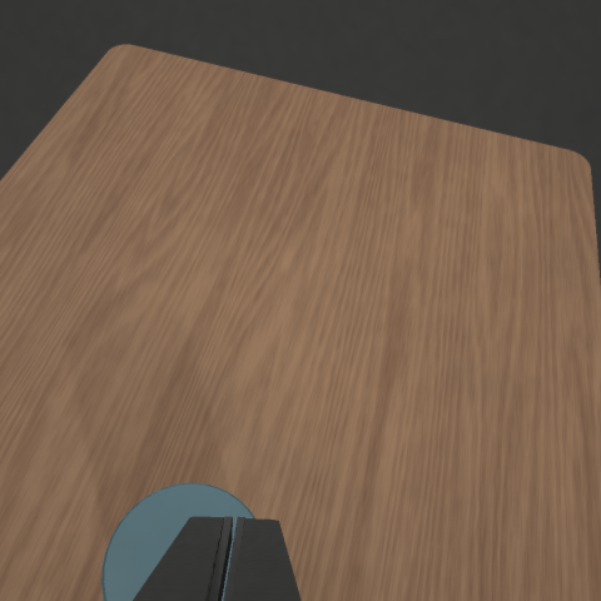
Quick one: fingertip distance to the cylinder (meters)? Use a full sentence. -> The cylinder is located 0.060 m from the end effector's fingertips.
Before grasping the spot at pixel column 452, row 35, should you move the gripper right? Write 1 for yes and 0 for no. -> 1
How far must I translate sideways so my jaws align with the spot at pixel column 400, row 299 (meters)? Use a full sentence. -> Centering the tool tip on the spot at pixel column 400, row 299 calls for a sideways translation of 0.061 m to the right.
How far are you from the spot at pixel column 236, row 143? Measure from the fingertips. Give it in meters. Use a full sentence. -> The spot at pixel column 236, row 143 sits 0.269 m from the gripper's fingertips.
